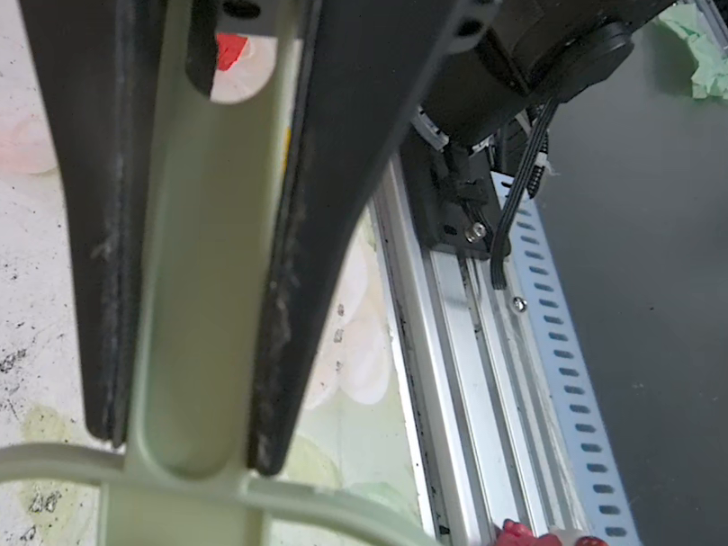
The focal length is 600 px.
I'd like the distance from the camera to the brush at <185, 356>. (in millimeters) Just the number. 82
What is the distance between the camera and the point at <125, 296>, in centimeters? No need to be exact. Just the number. 7
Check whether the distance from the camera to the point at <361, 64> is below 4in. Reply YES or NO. YES
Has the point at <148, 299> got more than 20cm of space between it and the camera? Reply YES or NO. NO
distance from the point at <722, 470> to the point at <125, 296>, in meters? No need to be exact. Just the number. 0.51
